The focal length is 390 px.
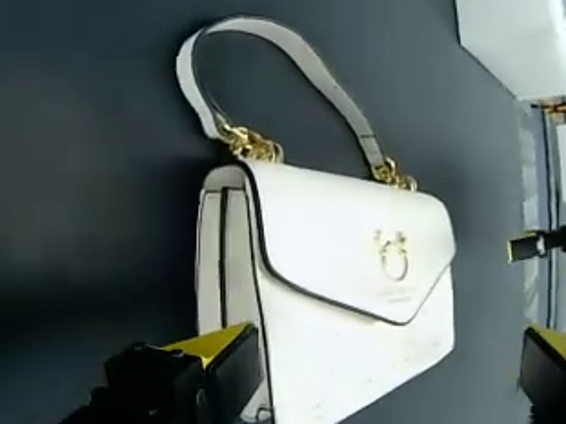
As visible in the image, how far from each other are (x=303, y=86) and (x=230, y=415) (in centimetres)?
22.6

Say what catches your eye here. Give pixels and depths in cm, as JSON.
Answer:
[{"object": "bag", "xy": [332, 284], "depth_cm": 19.0}]

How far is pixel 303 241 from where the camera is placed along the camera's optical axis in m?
0.180

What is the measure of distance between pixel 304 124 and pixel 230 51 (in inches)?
2.99

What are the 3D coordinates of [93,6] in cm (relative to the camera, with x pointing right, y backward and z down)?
(-10.6, -16.2, -10.0)

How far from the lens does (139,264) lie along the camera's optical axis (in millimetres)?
184

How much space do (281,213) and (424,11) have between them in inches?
15.14

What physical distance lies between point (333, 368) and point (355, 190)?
0.326 ft

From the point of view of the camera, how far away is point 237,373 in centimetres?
10.3

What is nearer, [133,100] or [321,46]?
[133,100]

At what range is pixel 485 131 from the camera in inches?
21.21

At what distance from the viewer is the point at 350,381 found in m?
0.195

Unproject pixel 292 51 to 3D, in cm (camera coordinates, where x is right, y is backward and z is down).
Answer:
(0.2, -25.2, -11.0)

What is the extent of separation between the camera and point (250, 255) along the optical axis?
0.557 ft

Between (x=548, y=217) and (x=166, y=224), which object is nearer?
(x=166, y=224)

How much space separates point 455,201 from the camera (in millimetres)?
443

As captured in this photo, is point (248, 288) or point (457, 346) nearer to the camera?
point (248, 288)

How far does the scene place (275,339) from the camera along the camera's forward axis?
0.162m
